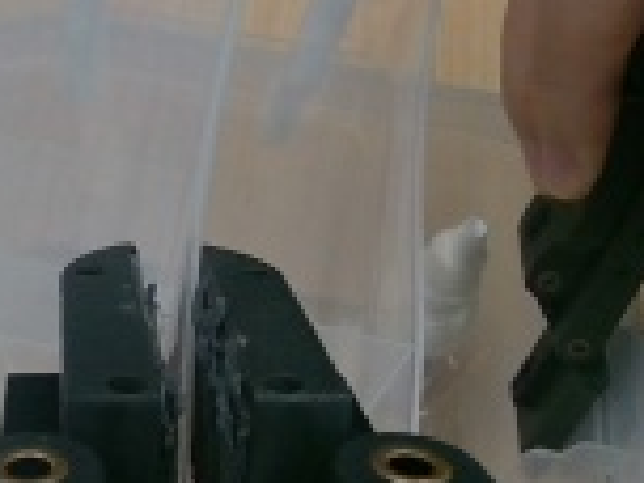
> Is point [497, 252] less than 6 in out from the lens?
no
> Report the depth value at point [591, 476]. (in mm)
I'd say 236 mm.
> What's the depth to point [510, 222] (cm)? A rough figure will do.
About 38 cm from the camera.
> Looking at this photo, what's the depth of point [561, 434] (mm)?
Close to 245 mm.
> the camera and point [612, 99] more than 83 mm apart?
yes
